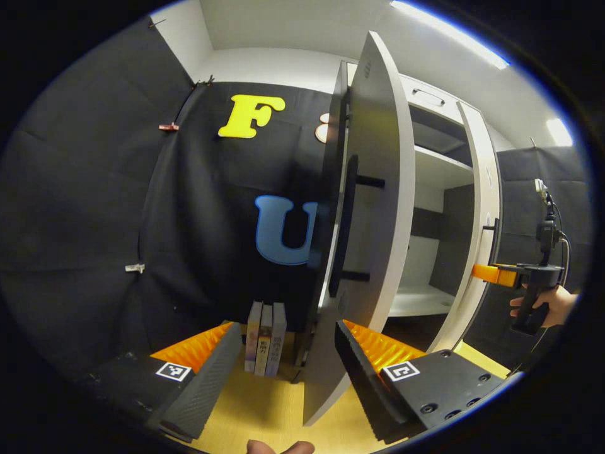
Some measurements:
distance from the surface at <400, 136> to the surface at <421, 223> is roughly 657mm
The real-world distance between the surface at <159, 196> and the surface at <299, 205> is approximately 623mm.
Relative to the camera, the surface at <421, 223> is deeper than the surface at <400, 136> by 535mm.
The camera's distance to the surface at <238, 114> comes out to 821mm.
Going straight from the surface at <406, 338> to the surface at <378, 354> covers 672mm.
